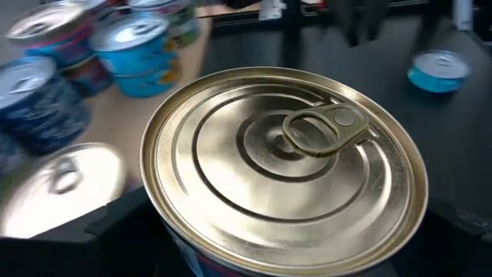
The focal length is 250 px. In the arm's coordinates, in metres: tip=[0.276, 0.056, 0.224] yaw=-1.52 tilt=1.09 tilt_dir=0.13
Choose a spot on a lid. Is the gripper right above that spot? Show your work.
Lid: pixel (284, 174)
Where the gripper would land: (271, 184)
Offset right in the picture ≈ 0.005 m
Offset up in the picture ≈ -0.013 m, after correcting for the viewing angle (in raw pixels, the point is above the landing spot)
Picture right, in the arm's axes = (cos(yaw), sin(yaw)) = (cos(-1.52), sin(-1.52)) = (0.051, -0.999)
Picture up, in the arm's axes = (-sin(yaw), cos(yaw)) = (0.999, 0.051)
Move = offset right × picture right + offset up × picture up = 0.005 × (0.051, -0.999) + (-0.013) × (0.999, 0.051) = (-0.013, -0.006) m
New position = tip + move = (0.276, 0.056) + (-0.013, -0.006) = (0.263, 0.050) m
Distance to move = √((-0.013)² + (-0.006)²) = 0.014 m
Lined up (within 0.02 m)? 0.014 < 0.02, so yes
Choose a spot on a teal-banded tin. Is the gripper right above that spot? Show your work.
Teal-banded tin: pixel (146, 85)
Where the gripper would land: (271, 184)
Offset right in the picture ≈ -0.138 m
Offset up in the picture ≈ 0.181 m
Picture right, in the arm's axes = (cos(yaw), sin(yaw)) = (cos(-1.52), sin(-1.52)) = (0.051, -0.999)
Picture up, in the arm's axes = (-sin(yaw), cos(yaw)) = (0.999, 0.051)
Move = offset right × picture right + offset up × picture up = -0.138 × (0.051, -0.999) + 0.181 × (0.999, 0.051) = (0.174, 0.147) m
New position = tip + move = (0.276, 0.056) + (0.174, 0.147) = (0.450, 0.203) m
Distance to move = √(0.174² + 0.147²) = 0.228 m
Lined up (within 0.02 m)? 0.228 ≥ 0.02, so no
